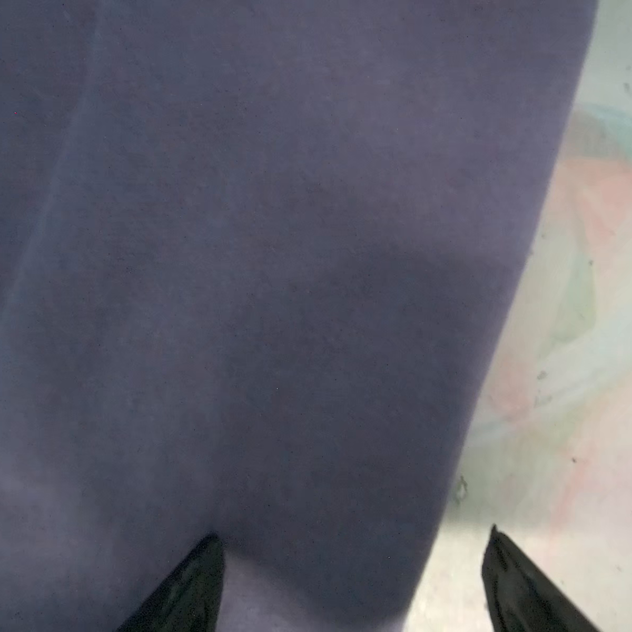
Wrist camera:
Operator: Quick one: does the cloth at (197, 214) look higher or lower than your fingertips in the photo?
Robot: Higher.
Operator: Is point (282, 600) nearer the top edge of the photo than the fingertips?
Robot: Nope.
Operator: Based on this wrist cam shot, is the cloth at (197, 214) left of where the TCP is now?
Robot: Yep.
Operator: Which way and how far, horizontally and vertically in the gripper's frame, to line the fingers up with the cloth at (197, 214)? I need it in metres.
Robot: 0.04 m left and 0.07 m up.
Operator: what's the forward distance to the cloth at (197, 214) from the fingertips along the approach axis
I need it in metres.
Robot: Roughly 0.04 m.
